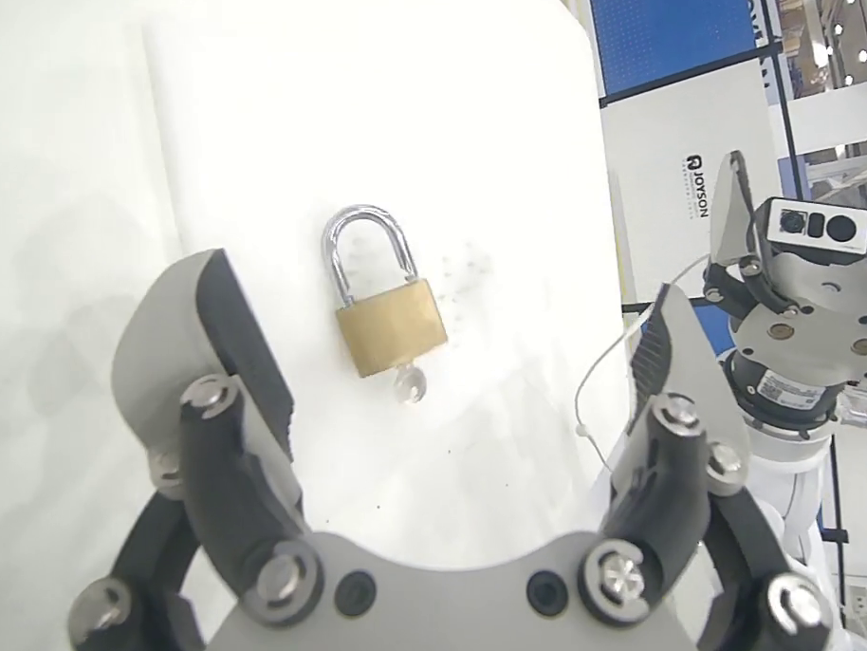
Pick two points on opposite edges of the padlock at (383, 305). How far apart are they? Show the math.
Real span ≈ 8.1 cm
Edges: (345, 209), (407, 365)
Apparent span = √((407 - 345)² + (365 - 209)²) = 168 px
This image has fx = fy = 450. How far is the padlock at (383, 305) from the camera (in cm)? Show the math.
Depth = focal length × real span / apparent span = 450 × 8.1 / 168 = 21.7 cm
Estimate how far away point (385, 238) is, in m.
0.245
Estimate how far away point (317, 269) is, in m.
0.205
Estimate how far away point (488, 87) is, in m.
0.366
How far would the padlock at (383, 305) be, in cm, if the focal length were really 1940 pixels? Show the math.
Depth = focal length × real span / apparent span = 1940 × 8.1 / 168 = 93.5 cm
